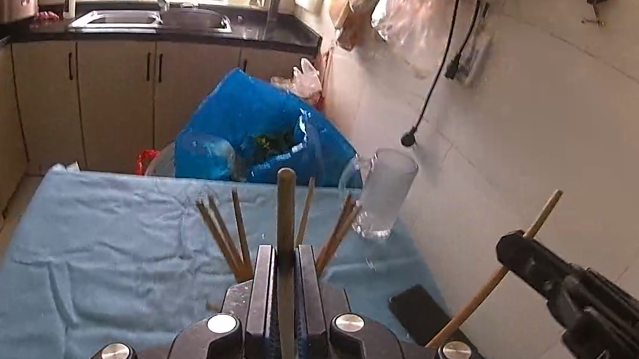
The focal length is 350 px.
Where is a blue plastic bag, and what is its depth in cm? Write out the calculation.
Pixel: (255, 128)
Endpoints: (187, 121), (341, 133)
Apparent size = √((341 - 187)² + (133 - 121)²) = 154 px
Real size ≈ 40.2 cm
Depth = focal length × real size / apparent size = 350 × 40.2 / 154 = 91.4 cm
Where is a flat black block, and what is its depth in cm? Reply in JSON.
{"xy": [418, 313], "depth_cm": 47.1}
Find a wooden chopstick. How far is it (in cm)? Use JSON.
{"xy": [284, 217], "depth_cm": 12.2}
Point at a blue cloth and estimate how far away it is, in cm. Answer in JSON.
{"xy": [92, 274], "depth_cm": 41.8}
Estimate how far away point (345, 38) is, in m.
1.083
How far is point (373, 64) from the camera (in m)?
1.015
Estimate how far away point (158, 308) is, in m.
0.406
